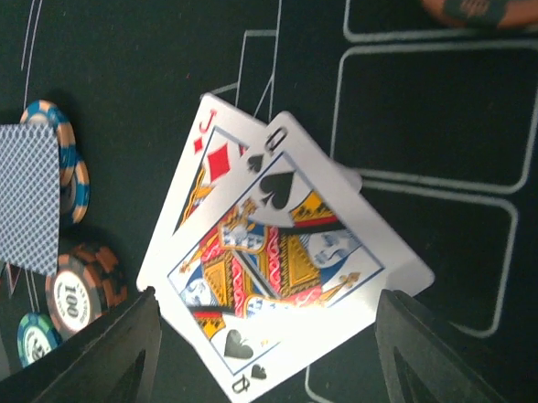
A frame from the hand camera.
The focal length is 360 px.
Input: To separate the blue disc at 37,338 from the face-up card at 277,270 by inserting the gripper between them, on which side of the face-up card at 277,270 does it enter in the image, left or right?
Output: left
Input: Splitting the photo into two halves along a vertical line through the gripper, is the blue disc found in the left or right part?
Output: left
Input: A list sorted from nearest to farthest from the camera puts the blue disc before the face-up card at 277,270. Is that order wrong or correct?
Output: wrong
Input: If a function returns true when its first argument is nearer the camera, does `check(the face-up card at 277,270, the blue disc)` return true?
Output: yes
